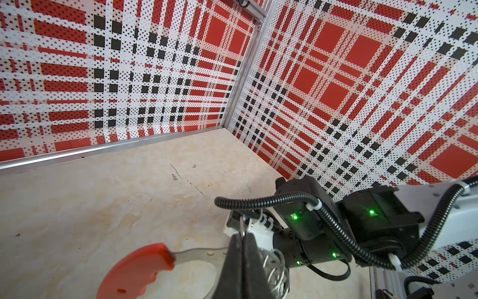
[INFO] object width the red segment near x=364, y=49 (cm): 6.5
